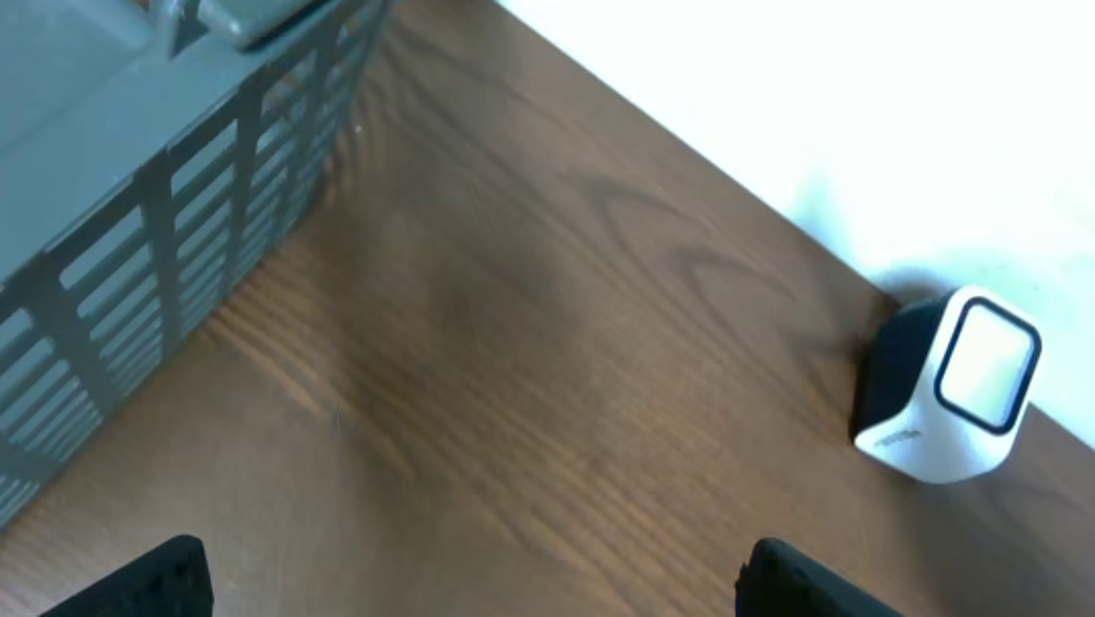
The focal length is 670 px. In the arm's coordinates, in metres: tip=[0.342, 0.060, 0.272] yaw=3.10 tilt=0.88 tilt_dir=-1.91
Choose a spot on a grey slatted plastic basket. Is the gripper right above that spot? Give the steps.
Grey slatted plastic basket: at (37, 244)
Where the gripper would land: (284, 587)
Error right in the image ≈ -0.068 m
Error up in the image ≈ 0.048 m
Image right, in the arm's axes = (cos(yaw), sin(yaw)) = (cos(3.10), sin(3.10)) = (-0.999, 0.042)
Image up, in the arm's axes = (-sin(yaw), cos(yaw)) = (-0.042, -0.999)
Move = error right × image right + error up × image up = -0.068 × (-0.999, 0.042) + 0.048 × (-0.042, -0.999) = (0.066, -0.051) m
Target = tip + move = (0.342, 0.060) + (0.066, -0.051) = (0.408, 0.009) m
Distance to move = √(0.066² + (-0.051)²) = 0.083 m
Lined up (within 0.02 m)? 0.083 ≥ 0.02, so no
